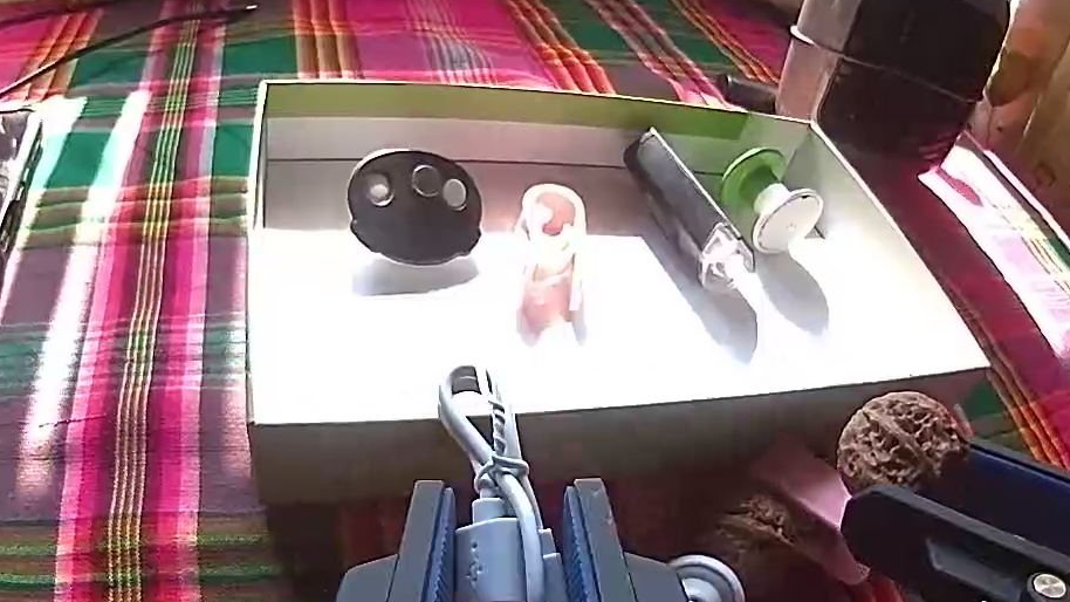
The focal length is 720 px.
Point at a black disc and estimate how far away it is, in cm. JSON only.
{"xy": [415, 206], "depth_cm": 23.5}
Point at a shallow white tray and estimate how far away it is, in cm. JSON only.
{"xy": [321, 415], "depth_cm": 15.2}
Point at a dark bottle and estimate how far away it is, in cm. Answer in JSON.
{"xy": [684, 210], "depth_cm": 25.6}
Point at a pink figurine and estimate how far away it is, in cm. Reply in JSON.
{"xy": [551, 262], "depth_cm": 23.2}
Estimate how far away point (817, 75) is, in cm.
32.8
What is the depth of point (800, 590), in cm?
18.7
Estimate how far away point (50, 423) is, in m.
0.17
